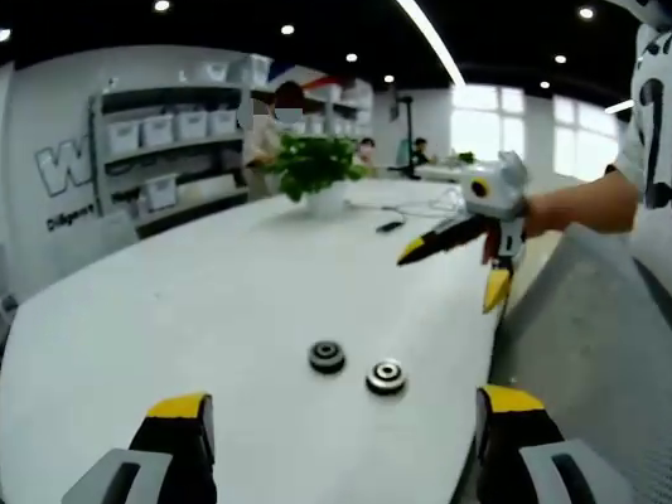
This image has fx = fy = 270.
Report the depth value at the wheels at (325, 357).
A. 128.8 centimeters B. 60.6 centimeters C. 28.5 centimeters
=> C
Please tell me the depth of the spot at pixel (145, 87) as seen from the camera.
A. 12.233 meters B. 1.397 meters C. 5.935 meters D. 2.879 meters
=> B
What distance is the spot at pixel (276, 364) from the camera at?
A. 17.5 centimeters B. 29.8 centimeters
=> B
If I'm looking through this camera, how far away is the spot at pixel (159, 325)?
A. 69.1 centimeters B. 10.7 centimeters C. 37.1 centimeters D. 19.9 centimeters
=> C
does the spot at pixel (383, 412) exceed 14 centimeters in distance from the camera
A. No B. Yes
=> B
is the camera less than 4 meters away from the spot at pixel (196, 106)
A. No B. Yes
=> B
